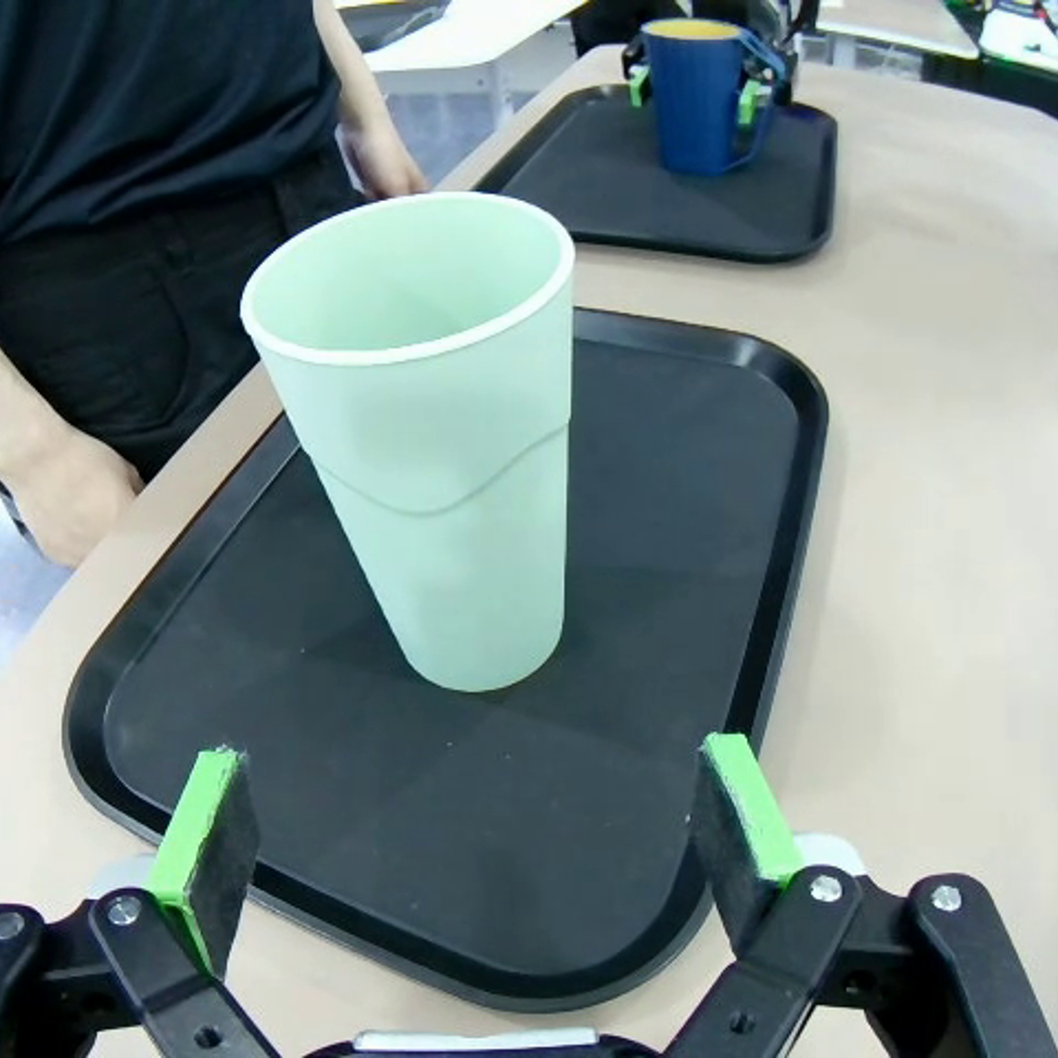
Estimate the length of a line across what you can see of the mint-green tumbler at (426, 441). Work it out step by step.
Actual span ≈ 7.4 cm
Endpoints: (299, 438), (566, 445)
Span in pixels = √((566 − 299)² + (445 − 438)²) = 267 px
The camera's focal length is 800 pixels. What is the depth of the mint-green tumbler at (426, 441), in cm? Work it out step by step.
Distance from the camera = focal length × actual span / span in pixels = 800 × 7.4 / 267 = 22.2 cm
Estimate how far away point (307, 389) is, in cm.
18.3
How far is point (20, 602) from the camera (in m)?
1.644
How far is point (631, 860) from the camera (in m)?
0.245
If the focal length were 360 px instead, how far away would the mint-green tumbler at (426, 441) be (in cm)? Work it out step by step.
Distance from the camera = focal length × actual span / span in pixels = 360 × 7.4 / 267 = 10.0 cm
